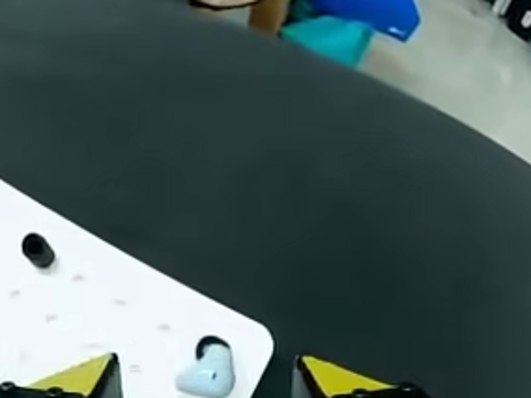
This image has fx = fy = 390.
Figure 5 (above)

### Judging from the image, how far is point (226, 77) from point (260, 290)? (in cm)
13.1

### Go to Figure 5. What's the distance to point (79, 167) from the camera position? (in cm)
17.8

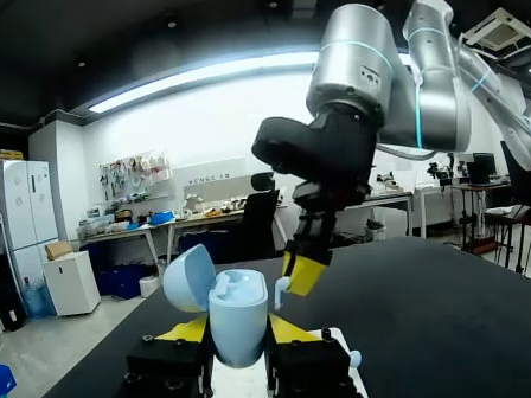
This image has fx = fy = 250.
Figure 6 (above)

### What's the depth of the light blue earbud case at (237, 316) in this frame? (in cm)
8.9

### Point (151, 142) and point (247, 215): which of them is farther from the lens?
point (151, 142)

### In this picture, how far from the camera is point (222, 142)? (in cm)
307.5

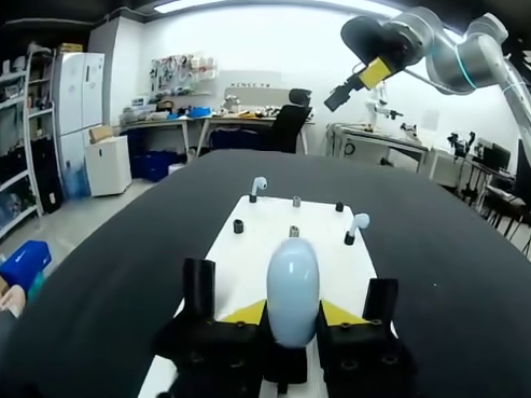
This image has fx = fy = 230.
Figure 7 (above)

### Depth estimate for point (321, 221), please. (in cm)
27.3

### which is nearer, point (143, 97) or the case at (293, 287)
case at (293, 287)

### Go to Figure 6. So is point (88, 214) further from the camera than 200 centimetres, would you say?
yep

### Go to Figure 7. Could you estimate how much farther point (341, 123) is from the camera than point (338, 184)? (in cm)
217.0

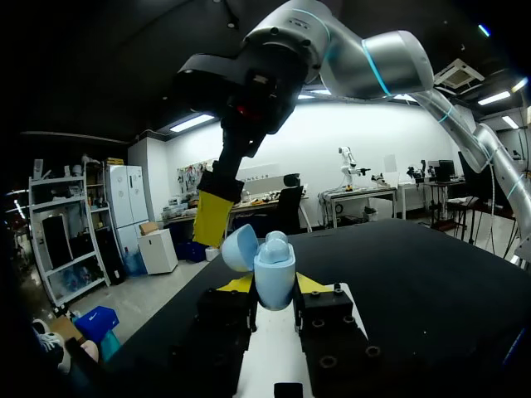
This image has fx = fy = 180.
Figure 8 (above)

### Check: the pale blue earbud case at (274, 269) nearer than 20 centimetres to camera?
yep

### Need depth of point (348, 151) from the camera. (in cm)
257.7

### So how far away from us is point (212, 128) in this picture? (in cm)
309.8

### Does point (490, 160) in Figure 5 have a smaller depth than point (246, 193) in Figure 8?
yep

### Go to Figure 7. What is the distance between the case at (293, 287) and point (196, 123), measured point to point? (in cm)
310.6

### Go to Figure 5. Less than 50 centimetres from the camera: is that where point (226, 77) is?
yep

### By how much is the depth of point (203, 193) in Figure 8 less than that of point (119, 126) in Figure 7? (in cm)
262.4

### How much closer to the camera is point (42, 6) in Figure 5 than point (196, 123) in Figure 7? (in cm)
260.3

